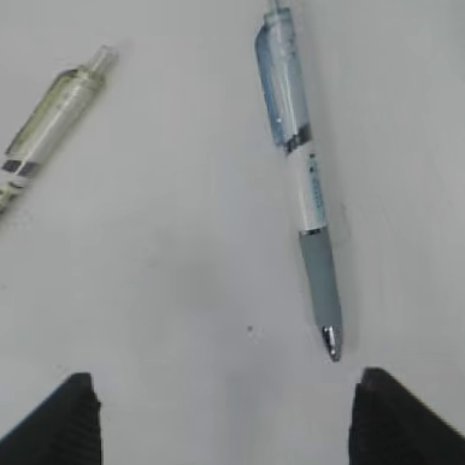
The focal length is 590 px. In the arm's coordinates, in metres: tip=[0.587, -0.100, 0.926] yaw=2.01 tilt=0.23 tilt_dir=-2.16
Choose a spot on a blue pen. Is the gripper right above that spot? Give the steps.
Blue pen: pixel (300, 189)
Spot straight below the gripper: (252, 254)
Error right in the image ≈ 0.019 m
Error up in the image ≈ 0.028 m
Image right, in the arm's axes = (cos(yaw), sin(yaw)) = (cos(2.01), sin(2.01)) = (-0.425, 0.905)
Image up, in the arm's axes = (-sin(yaw), cos(yaw)) = (-0.905, -0.425)
Move = error right × image right + error up × image up = 0.019 × (-0.425, 0.905) + 0.028 × (-0.905, -0.425) = (-0.033, 0.005) m
Target = tip + move = (0.587, -0.100) + (-0.033, 0.005) = (0.554, -0.095) m
Length of the move = √((-0.033)² + 0.005²) = 0.033 m
Lined up (within 0.02 m)? 0.033 ≥ 0.02, so no
